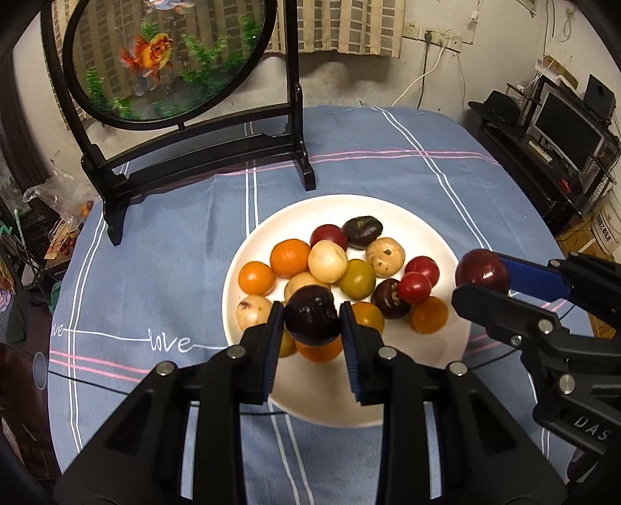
the spot at pixel (x=150, y=313) depth:
9.0 inches
the spot at pixel (x=127, y=229) depth:
12.3 inches
the spot at pixel (x=359, y=365) depth:
3.0 inches
the spot at pixel (x=246, y=413) depth:
7.0 inches
the spot at pixel (x=289, y=186) depth:
14.1 inches
the spot at pixel (x=464, y=107) depth:
36.1 inches
depth of the spot at pixel (x=110, y=220):
11.3 inches
